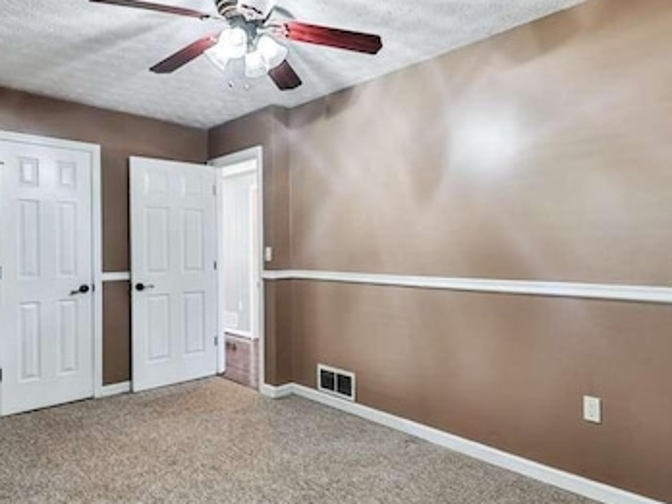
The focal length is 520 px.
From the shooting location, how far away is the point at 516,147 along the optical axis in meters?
2.77

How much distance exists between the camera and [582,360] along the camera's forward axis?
248cm

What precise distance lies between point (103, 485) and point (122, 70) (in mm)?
2535

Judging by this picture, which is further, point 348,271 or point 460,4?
point 348,271

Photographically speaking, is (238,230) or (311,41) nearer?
(311,41)

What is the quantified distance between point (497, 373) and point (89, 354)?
334 cm

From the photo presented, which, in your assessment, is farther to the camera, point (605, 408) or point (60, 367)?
point (60, 367)

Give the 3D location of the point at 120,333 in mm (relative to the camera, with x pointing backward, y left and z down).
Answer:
(-4709, 1777, 702)

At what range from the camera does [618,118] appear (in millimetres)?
2338

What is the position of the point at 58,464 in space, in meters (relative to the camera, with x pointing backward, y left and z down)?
(-3.19, 1.55, 1.22)

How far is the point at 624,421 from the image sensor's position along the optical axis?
2295 mm

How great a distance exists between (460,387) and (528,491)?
0.73 metres

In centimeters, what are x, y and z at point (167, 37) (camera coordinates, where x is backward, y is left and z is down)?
(-310, 90, -118)

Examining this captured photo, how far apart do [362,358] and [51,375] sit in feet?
8.02

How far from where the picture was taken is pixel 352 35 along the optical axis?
87.8 inches

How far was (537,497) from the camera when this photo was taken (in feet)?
8.04

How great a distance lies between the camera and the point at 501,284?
9.38 feet

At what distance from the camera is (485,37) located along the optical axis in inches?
115

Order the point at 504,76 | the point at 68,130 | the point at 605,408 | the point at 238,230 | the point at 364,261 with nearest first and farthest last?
1. the point at 605,408
2. the point at 504,76
3. the point at 364,261
4. the point at 68,130
5. the point at 238,230

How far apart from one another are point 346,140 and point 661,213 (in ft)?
7.54

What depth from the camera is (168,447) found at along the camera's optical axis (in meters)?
3.36

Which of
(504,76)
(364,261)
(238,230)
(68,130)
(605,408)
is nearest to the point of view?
(605,408)

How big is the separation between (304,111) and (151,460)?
108 inches
